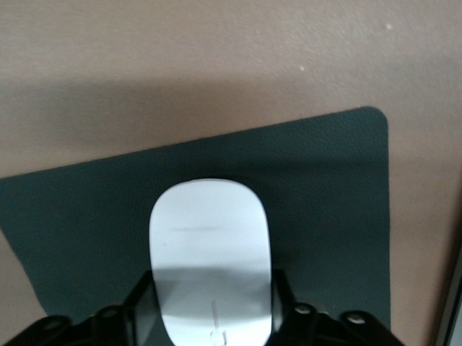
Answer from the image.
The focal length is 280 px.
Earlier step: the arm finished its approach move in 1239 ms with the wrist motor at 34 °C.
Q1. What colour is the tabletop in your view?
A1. beige

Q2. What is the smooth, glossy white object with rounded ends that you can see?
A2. a computer mouse

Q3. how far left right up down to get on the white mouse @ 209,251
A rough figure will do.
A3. Jog 0 in left and 1 in up.

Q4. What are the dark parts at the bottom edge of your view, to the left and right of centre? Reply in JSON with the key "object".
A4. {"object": "gripper fingers"}

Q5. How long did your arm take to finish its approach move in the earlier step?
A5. The approach move took 1239 ms.

